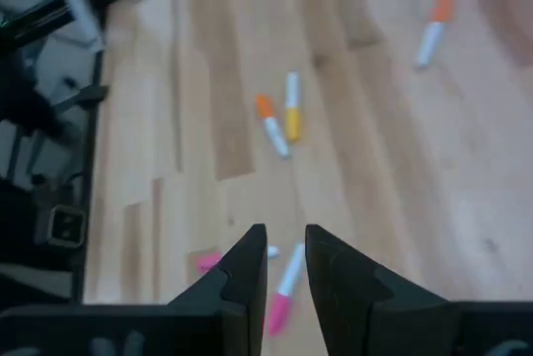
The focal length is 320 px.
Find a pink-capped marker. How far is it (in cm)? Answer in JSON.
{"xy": [280, 303], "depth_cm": 28.8}
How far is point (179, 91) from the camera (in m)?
0.437
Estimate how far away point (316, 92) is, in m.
0.362
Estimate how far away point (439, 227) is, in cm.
27.3
